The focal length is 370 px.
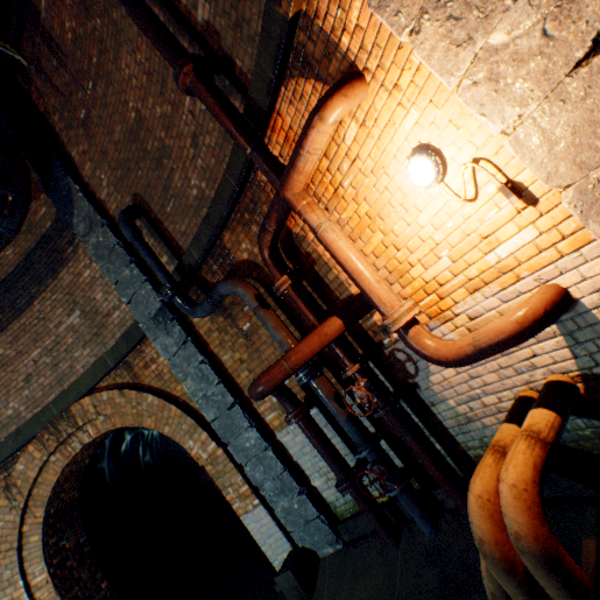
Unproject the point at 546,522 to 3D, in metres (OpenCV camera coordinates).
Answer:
(1.33, 1.19, 1.99)

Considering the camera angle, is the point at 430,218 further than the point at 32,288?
No

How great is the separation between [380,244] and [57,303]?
6224 mm

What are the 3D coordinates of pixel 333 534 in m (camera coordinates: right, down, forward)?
(0.47, 3.15, 5.15)

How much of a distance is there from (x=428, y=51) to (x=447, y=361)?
81.5 inches

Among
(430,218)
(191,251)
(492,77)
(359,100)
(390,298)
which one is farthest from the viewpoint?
(191,251)

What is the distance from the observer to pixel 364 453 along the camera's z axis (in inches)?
162

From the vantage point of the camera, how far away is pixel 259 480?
5564mm

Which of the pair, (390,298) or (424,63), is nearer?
(424,63)

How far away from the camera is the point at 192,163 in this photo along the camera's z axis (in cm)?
478

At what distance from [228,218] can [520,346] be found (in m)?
3.49

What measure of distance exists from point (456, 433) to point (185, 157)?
4544 mm

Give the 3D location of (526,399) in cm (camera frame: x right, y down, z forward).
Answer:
(176, 77, 284)

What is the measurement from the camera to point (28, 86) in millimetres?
6439

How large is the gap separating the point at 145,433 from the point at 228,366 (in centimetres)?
669

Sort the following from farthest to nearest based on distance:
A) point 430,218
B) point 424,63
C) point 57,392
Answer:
point 57,392 → point 430,218 → point 424,63

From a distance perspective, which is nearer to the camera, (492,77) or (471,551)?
(492,77)

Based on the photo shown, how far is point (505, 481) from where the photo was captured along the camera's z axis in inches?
84.0

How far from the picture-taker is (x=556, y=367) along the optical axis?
2.65m

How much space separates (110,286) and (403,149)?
557cm

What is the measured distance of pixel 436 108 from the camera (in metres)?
2.29

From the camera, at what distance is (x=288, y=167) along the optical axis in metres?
3.10

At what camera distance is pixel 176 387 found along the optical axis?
20.4 ft
